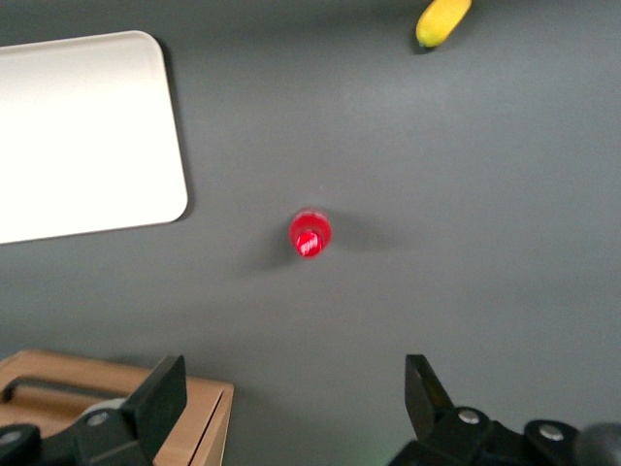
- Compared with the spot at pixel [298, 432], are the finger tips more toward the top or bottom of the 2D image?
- Top.
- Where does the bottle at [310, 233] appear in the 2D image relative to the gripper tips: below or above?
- Above.
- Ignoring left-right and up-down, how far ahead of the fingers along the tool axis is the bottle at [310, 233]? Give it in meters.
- 0.229 m.
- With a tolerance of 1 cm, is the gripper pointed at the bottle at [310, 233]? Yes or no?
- No.
